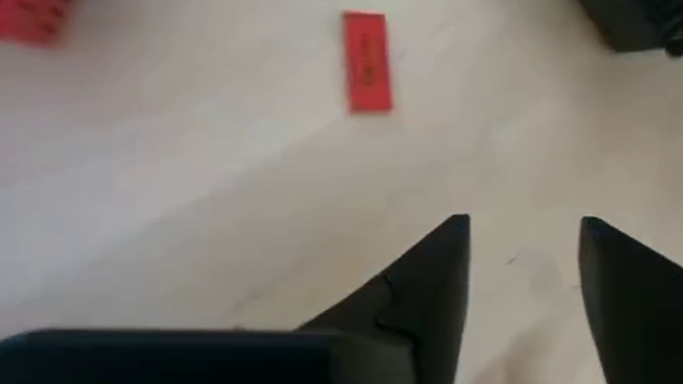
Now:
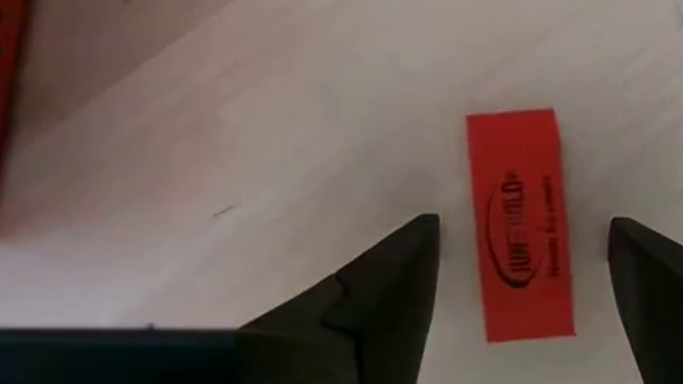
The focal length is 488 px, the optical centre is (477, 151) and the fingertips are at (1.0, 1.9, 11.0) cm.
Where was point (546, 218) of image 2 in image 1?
[380, 56]
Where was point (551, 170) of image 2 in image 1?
[382, 36]
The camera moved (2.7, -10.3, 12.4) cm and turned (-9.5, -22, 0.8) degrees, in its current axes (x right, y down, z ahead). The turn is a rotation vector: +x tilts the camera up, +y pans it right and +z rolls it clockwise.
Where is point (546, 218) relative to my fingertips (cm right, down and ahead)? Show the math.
Match in image 1: (380, 56)
Lens distortion: small
Without the rotation = (380, 56) rotated by (9.5, 22, -0.8) degrees = (568, -32)
Parallax in y = -32 − 218 = -250 px
Pixels from centre = -32 − 151 = -183 px
Depth = (focal length × move down − pixels from centre × move ahead) ÷ parallax = (488 × (-10.3) − (-183) × 12.4) ÷ (-250) = (-5026.4 − (-2269.2)) ÷ (-250) = -2757.2 ÷ (-250) = 11.0 cm
Right of the camera = (x − centre x) × depth ÷ focal length = (546 − 477) × 11.0 ÷ 488 = 1.6 cm
Down from the camera = (y − centre y) × depth ÷ focal length = (218 − 151) × 11.0 ÷ 488 = 1.5 cm
From the fingertips = (right, down, depth) − fingertips = (1.6, 1.5, 11.0) − (1.0, 1.9, 11.0) = (0.6, -0.4, 0.0) cm
Between the fingers? yes
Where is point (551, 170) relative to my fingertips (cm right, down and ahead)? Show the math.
Match in image 1: (382, 36)
Lens distortion: small
Without the rotation = (382, 36) rotated by (9.5, 22, -0.8) degrees = (570, -54)
Parallax in y = -54 − 170 = -224 px
Pixels from centre = -54 − 151 = -205 px
Depth = (focal length × move down − pixels from centre × move ahead) ÷ parallax = (488 × (-10.3) − (-205) × 12.4) ÷ (-224) = (-5026.4 − (-2542)) ÷ (-224) = -2484.4 ÷ (-224) = 11.1 cm
Right of the camera = (x − centre x) × depth ÷ focal length = (551 − 477) × 11.1 ÷ 488 = 1.7 cm
Down from the camera = (y − centre y) × depth ÷ focal length = (170 − 151) × 11.1 ÷ 488 = 0.4 cm
From the fingertips = (right, down, depth) − fingertips = (1.7, 0.4, 11.1) − (1.0, 1.9, 11.0) = (0.7, -1.5, 0.1) cm
Between the fingers? maybe
